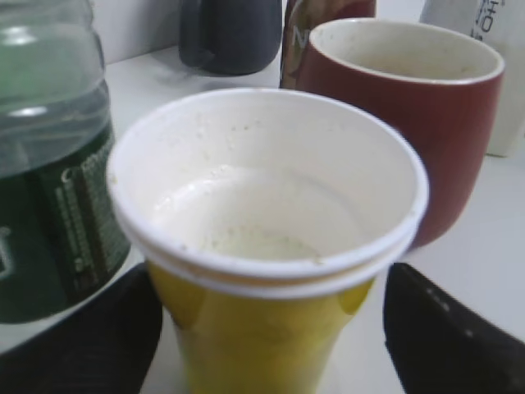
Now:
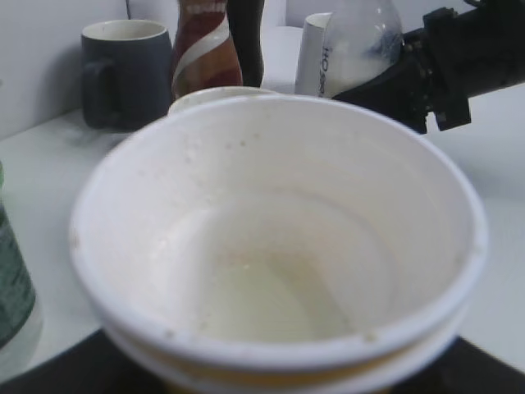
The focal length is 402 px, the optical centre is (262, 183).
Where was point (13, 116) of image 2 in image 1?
[103, 45]
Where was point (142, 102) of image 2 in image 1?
[241, 43]
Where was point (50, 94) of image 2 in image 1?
[141, 28]
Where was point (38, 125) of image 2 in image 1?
[126, 60]
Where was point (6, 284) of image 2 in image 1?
[106, 216]
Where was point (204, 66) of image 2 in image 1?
out of view
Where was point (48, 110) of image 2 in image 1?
[140, 44]
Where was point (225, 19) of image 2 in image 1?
out of view
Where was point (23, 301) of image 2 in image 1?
[120, 242]
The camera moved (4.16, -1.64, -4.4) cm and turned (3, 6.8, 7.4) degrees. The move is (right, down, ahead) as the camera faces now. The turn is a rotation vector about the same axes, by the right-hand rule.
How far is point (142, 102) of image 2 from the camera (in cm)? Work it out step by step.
Match in image 1: (241, 43)
Lens distortion: small
Without the rotation = (241, 43) rotated by (-3, -6.8, -7.4) degrees = (177, 71)
Shift in x = 177 - 142 = 35 px
Pixels from centre = 177 - 262 = -85 px
Depth = (focal length × move right - pixels from centre × move ahead) / shift = (402 × 4.16 - (-85) × (-4.4)) / 35 = (1672.32 - 374) / 35 = 1298.32 / 35 = 37.1 cm
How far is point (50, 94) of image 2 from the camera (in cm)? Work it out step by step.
Match in image 1: (141, 28)
Lens distortion: small
Without the rotation = (141, 28) rotated by (-3, -6.8, -7.4) degrees = (71, 65)
Shift in y = 65 - 94 = -29 px
Pixels from centre = 65 - 183 = -118 px
Depth = (focal length × move down - pixels from centre × move ahead) / shift = (402 × (-1.64) - (-118) × (-4.4)) / (-29) = (-659.28 - 519.2) / (-29) = -1178.48 / (-29) = 40.6 cm
